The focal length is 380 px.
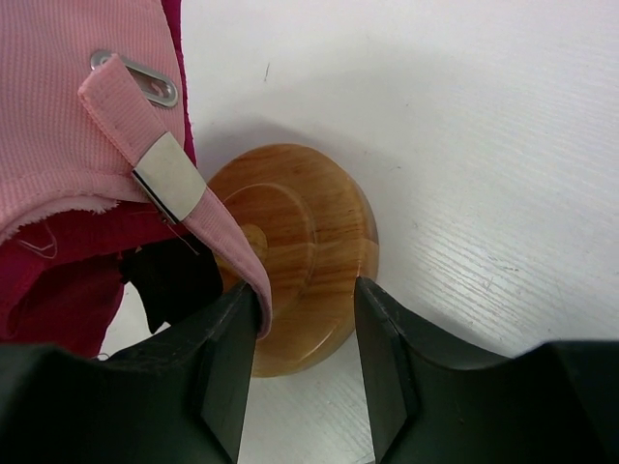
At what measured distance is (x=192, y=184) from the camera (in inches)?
4.39

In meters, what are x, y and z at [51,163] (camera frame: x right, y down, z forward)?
(-0.062, -0.016, 0.091)

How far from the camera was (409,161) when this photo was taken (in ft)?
0.757

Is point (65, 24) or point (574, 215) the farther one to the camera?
point (574, 215)

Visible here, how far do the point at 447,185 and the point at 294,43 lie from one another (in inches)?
6.91

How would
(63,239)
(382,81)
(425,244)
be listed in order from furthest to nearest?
(382,81) → (425,244) → (63,239)

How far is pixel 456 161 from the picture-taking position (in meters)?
0.216

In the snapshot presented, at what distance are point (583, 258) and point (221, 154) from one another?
0.839 ft

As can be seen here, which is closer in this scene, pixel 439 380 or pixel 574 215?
pixel 439 380

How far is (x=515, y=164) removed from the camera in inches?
7.87

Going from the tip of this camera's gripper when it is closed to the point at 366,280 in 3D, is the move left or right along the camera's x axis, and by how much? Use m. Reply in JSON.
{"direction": "right", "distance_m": 0.024}

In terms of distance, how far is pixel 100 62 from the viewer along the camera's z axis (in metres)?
0.106

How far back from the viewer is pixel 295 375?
0.775ft

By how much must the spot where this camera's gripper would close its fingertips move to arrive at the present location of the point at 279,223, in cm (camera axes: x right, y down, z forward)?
(-1.5, -2.3, 9.0)

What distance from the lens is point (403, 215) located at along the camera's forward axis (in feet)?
0.738

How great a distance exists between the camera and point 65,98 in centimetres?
9.7

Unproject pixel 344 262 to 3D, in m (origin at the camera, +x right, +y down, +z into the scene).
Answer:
(0.021, 0.018, 0.215)

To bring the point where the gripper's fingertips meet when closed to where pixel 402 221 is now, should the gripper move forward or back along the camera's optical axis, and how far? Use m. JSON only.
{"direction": "forward", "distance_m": 0.075}

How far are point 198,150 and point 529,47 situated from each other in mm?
252

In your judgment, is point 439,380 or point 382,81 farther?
point 382,81

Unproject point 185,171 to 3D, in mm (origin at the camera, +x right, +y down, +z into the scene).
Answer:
(-35, -17, 110)

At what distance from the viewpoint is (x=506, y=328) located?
18.5 centimetres

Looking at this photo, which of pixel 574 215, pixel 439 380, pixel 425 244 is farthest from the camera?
pixel 425 244

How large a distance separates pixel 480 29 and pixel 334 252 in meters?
0.160

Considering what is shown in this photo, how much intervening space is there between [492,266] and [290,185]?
0.416 ft

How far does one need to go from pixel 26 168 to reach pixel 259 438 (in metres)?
0.213

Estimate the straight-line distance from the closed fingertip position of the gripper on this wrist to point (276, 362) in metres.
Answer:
0.094
